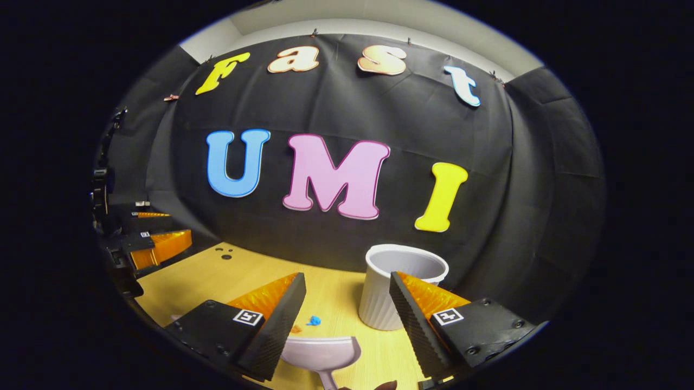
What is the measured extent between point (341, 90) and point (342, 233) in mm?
628

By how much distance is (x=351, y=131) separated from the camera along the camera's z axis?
564 millimetres

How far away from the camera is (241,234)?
2.302 feet

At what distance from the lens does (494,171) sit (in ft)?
1.836

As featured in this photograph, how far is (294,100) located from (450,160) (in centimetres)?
65.6

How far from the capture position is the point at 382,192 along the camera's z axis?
0.613 metres

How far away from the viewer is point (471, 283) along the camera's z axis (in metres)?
0.576

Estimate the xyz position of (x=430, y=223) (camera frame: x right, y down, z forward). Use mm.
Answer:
(329, 111, 627)

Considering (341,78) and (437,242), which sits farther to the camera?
(437,242)

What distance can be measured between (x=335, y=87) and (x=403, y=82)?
0.268 meters

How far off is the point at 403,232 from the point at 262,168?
62.1 cm

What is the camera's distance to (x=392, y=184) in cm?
60.5

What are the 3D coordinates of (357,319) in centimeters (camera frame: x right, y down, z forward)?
(2.7, 41.2, 40.2)

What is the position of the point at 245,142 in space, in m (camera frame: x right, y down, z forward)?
(-0.415, -0.259, 0.578)

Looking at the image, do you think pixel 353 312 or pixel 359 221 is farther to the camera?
pixel 359 221

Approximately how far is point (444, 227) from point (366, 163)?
431 millimetres

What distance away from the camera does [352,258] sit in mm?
691

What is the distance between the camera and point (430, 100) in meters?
0.518

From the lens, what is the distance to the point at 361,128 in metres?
0.560

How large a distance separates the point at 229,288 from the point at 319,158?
61.7cm

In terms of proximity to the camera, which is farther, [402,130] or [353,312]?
[402,130]
